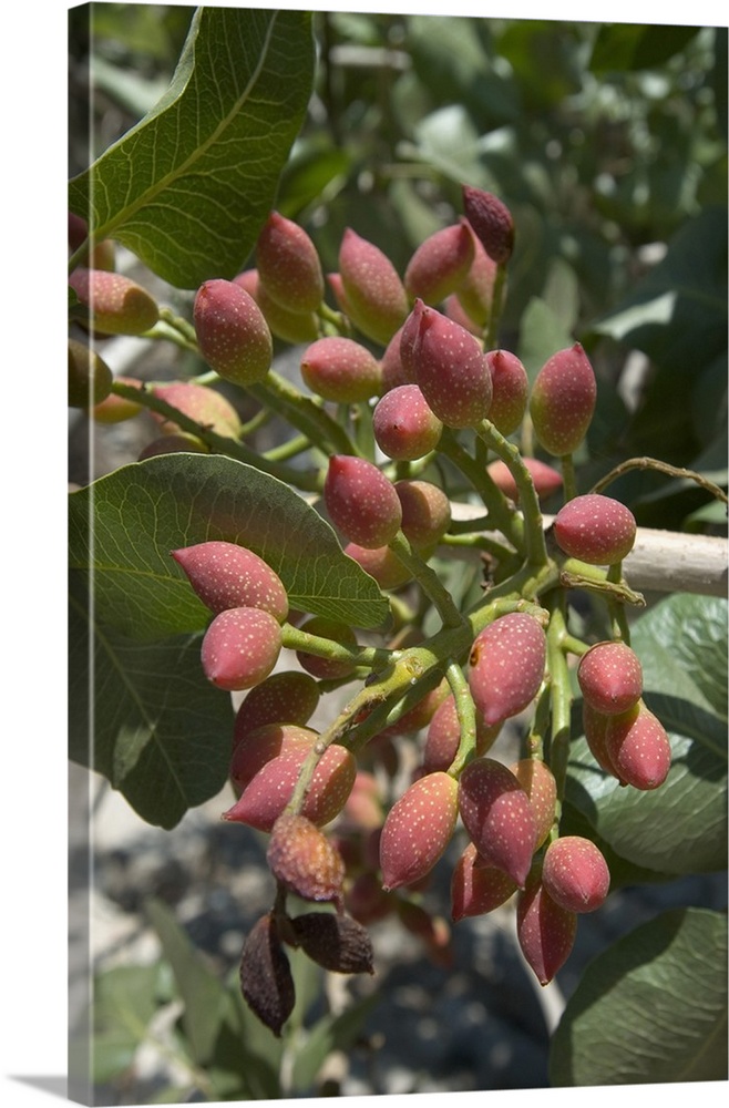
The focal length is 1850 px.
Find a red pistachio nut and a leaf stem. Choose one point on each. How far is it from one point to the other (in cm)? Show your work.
Red pistachio nut: at (563, 400), depth ≈ 32.1 cm
Leaf stem: at (216, 439), depth ≈ 34.6 cm
Difference in the image plane ≈ 6.2 cm
Depth difference = 34.6 - 32.1 = 2.5 cm
Distance = √(difference in the image plane² + depth difference²) = √(6.2² + 2.5²) = 6.7 cm
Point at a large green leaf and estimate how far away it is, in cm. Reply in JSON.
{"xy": [199, 514], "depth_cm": 30.5}
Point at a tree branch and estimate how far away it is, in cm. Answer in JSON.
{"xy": [652, 558], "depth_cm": 35.2}
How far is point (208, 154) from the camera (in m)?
0.35
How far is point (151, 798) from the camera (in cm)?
36.7
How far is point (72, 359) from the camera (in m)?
0.34
